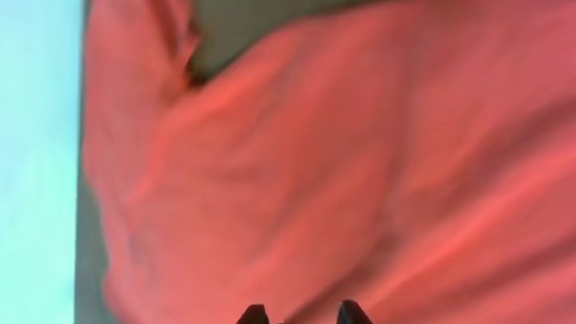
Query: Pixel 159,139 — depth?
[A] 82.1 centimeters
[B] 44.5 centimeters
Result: [B] 44.5 centimeters
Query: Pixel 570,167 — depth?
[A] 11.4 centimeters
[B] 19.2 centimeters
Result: [B] 19.2 centimeters
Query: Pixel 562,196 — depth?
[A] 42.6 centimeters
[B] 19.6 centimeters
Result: [B] 19.6 centimeters
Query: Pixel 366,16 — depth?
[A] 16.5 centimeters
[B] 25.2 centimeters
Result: [B] 25.2 centimeters
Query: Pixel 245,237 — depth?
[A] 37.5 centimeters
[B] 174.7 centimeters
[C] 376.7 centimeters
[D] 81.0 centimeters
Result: [A] 37.5 centimeters
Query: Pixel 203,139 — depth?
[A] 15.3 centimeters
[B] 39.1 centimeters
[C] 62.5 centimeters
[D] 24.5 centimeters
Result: [B] 39.1 centimeters
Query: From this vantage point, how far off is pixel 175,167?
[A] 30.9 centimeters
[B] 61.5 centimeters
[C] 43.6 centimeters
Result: [C] 43.6 centimeters
